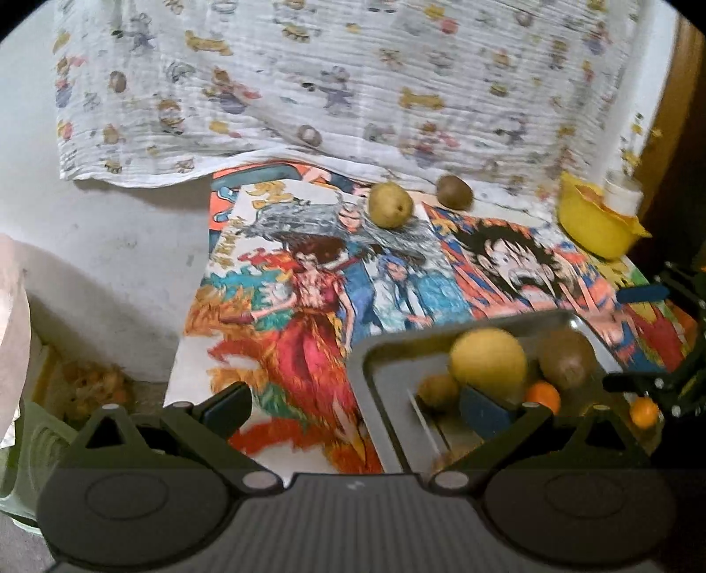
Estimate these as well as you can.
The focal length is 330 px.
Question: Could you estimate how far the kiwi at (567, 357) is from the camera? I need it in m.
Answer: 0.238

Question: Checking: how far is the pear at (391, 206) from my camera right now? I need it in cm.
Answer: 36.7

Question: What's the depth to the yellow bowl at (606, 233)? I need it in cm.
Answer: 45.2

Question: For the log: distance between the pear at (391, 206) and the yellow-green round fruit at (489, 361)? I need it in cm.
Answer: 22.6

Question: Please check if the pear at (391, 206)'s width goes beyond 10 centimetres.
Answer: No

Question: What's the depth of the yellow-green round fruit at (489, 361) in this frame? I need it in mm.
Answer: 212

